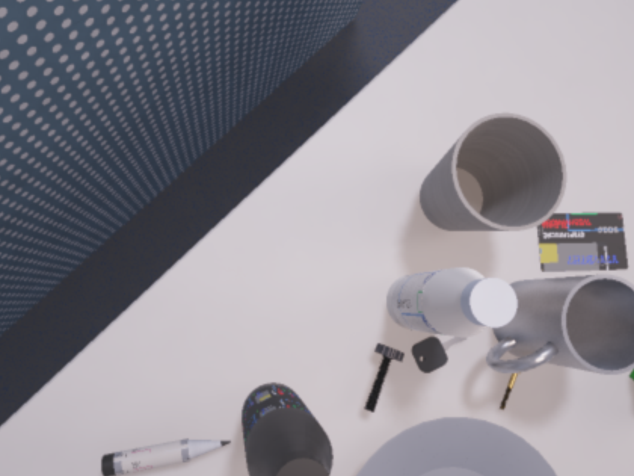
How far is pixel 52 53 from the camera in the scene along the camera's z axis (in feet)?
1.500

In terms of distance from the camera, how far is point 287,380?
0.415 m

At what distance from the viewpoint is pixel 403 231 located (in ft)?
1.476

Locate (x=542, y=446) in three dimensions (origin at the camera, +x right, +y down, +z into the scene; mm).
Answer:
(195, 182, 448)

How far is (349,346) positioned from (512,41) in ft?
1.077

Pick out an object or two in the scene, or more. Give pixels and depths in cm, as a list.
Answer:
- key (432, 352): 43.7 cm
- mug (592, 325): 42.8 cm
- bolt (382, 374): 41.5 cm
- marker (157, 455): 37.4 cm
- cup (495, 177): 44.3 cm
- bottle (287, 451): 26.8 cm

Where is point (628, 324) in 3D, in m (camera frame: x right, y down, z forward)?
(0.233, 0.065, 0.392)

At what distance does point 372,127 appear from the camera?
17.99 inches

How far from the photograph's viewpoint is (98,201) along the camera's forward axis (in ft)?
2.803

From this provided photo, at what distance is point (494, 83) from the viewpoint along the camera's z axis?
0.484m

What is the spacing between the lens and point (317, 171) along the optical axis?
0.443 meters

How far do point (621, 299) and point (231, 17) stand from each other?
23.21 inches

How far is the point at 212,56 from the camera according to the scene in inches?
29.70
